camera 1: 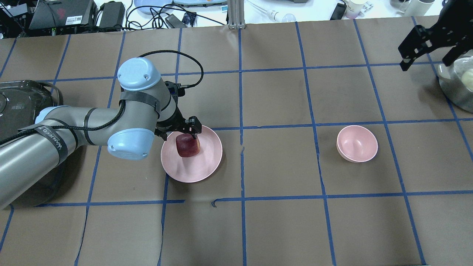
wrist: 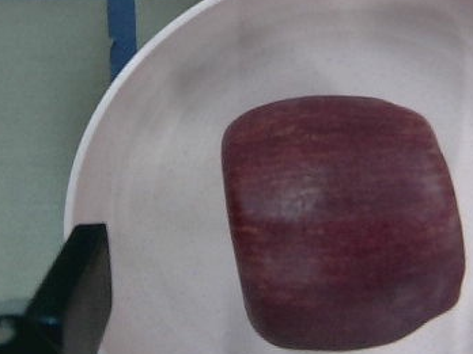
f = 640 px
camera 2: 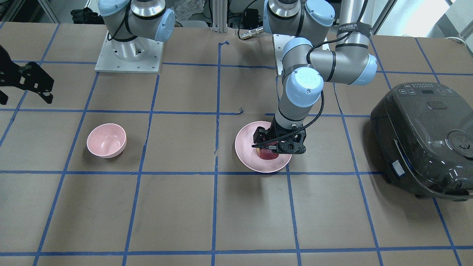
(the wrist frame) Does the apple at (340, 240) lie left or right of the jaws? From what I can see, right.
